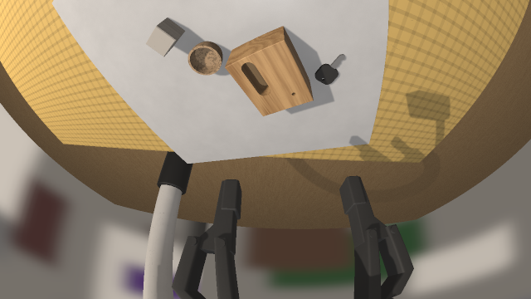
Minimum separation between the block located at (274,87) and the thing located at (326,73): 8 millimeters
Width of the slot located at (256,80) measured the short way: 14 millimeters
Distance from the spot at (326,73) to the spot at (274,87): 69 millimeters
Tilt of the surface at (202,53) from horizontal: 0°
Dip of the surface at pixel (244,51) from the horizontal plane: 90°
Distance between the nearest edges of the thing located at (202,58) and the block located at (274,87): 9 millimeters
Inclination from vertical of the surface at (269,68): 90°
